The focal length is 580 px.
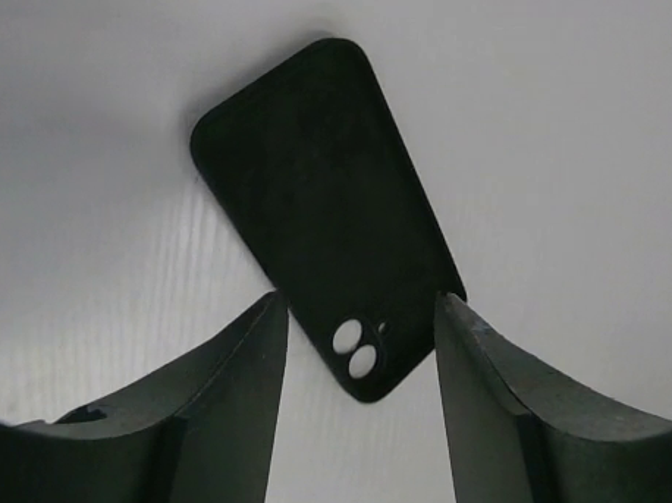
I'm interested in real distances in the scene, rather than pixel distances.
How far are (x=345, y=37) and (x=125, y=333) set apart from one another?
0.453ft

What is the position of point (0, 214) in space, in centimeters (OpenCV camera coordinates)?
(-10.2, -1.1, 17.9)

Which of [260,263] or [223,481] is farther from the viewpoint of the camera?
[260,263]

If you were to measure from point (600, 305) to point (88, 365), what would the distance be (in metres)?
0.310

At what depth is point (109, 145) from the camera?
18.9cm

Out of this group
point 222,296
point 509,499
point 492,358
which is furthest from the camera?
point 222,296

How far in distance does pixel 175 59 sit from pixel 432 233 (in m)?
0.138

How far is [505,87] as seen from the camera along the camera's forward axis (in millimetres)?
275

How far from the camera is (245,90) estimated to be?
205 millimetres

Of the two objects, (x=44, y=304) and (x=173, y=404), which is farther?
(x=44, y=304)

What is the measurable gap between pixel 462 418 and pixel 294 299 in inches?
5.52

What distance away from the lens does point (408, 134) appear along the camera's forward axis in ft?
0.826

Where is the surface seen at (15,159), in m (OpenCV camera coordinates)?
(-0.096, -0.028, 0.177)

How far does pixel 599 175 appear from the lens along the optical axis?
1.097 feet

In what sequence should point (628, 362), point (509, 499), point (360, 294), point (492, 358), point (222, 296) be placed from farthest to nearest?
point (628, 362), point (360, 294), point (222, 296), point (492, 358), point (509, 499)

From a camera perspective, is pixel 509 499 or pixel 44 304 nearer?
pixel 509 499

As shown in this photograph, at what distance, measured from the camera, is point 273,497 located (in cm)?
26.6

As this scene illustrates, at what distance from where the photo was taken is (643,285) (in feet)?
1.301

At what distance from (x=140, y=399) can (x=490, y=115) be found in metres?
0.235

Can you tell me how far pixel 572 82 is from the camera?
0.300 metres

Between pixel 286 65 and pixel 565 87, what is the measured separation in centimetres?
16.7

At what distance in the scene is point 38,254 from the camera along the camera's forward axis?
0.614 ft

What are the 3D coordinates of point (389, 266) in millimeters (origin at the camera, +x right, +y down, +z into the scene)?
(24, 7, 261)
